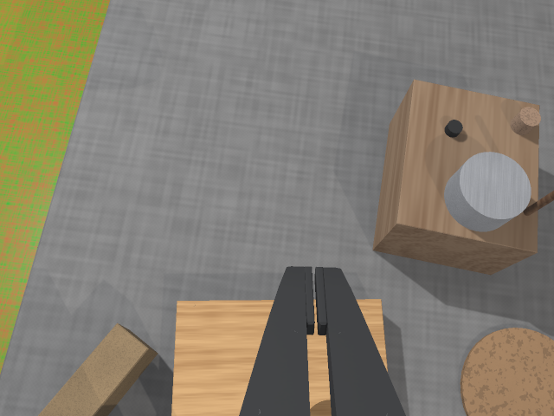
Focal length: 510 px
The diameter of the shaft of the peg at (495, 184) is 4.8 centimeters.
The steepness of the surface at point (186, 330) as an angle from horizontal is 0 degrees.
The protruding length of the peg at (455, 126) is 0.7 centimeters.
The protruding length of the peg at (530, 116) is 1.4 centimeters.
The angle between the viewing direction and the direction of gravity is 20 degrees.
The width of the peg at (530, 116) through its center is 1.6 centimeters.
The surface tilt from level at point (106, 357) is 0 degrees.
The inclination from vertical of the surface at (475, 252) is 0 degrees.
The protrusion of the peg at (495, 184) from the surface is 2.7 centimeters.
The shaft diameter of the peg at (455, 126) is 1.1 centimeters.
